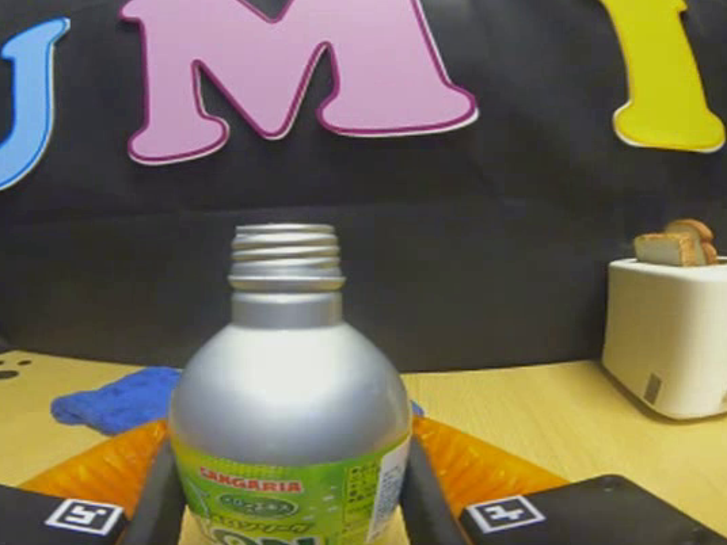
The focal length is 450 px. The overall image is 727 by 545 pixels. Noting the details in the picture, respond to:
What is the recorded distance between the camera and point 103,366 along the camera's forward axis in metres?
0.485

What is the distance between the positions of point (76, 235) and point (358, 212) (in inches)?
13.50

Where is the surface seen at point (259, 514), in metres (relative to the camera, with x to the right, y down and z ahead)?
(-0.022, 0.067, 0.087)

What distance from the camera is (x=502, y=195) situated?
413mm

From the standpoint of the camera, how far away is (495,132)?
0.394 meters

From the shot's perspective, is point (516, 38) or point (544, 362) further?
point (544, 362)

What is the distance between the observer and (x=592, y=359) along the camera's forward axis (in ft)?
1.556

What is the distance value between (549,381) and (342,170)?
0.341m

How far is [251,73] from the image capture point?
1.260ft

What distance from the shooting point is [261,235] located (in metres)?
0.102

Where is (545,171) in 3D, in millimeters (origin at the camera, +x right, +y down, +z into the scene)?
(189, -112, 401)

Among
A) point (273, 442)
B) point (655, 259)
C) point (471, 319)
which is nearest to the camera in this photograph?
point (273, 442)

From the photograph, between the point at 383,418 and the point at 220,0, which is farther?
the point at 220,0

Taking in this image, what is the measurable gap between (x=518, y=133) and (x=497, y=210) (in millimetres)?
91

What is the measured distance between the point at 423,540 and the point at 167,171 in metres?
0.448

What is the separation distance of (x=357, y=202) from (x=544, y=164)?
19.8 cm

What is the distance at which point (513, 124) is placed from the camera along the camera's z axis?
39.0cm

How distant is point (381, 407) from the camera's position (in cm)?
9.8

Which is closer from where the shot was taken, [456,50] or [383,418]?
[383,418]

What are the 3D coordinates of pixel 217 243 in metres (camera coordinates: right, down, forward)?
(-0.154, -0.035, 0.439)

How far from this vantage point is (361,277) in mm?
446

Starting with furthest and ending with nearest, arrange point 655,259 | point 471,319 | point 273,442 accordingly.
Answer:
point 471,319
point 655,259
point 273,442

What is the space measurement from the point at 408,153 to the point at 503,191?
10.4 centimetres
